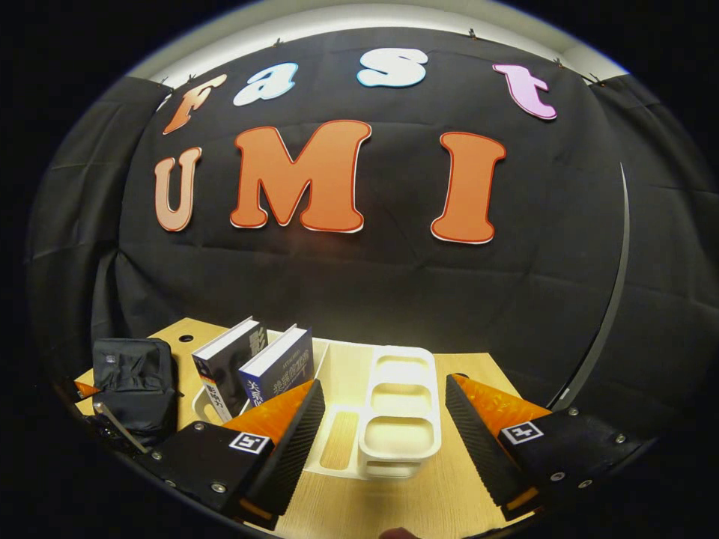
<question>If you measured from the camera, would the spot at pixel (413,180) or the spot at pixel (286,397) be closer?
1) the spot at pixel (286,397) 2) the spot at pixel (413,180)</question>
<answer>1</answer>
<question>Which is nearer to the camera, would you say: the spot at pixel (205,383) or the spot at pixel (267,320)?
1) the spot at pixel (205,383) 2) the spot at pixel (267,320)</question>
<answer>1</answer>
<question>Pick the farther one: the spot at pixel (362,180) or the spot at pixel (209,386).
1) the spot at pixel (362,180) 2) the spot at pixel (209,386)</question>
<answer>1</answer>
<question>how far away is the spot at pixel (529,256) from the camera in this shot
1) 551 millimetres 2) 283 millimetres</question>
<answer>1</answer>
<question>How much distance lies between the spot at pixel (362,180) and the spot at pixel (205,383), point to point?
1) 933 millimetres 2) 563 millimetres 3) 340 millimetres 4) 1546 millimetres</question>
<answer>2</answer>
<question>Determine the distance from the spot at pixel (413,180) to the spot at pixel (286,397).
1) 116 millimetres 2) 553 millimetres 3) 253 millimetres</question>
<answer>2</answer>
